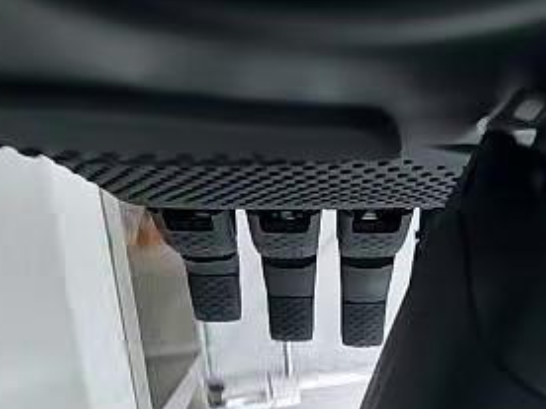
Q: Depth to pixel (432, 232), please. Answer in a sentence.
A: Its depth is about 63 mm.
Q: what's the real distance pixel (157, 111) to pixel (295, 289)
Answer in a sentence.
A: They're about 109 mm apart.
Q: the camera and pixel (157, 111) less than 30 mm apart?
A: No
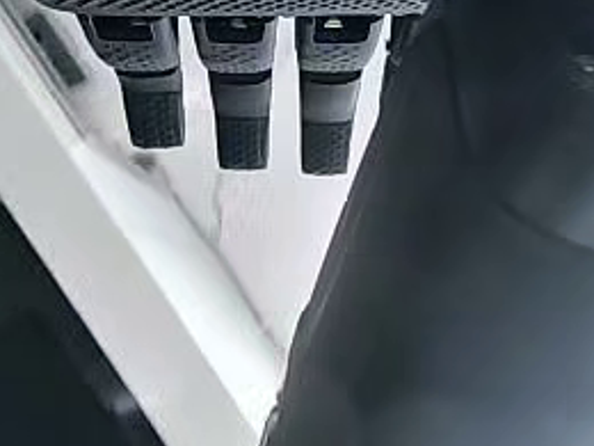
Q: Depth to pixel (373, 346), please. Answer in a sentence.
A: Its depth is about 73 mm.
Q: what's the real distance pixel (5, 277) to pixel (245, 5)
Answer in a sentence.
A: They're about 301 mm apart.
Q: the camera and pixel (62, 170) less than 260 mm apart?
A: No
